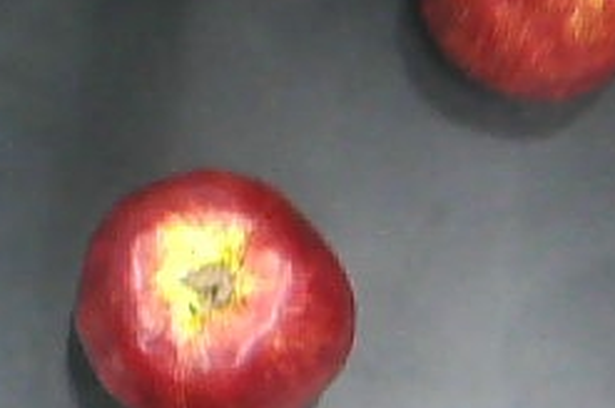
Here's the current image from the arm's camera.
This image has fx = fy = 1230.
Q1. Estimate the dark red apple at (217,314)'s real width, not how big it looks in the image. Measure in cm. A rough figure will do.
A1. 7 centimeters

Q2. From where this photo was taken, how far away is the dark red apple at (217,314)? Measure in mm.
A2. 304 millimeters

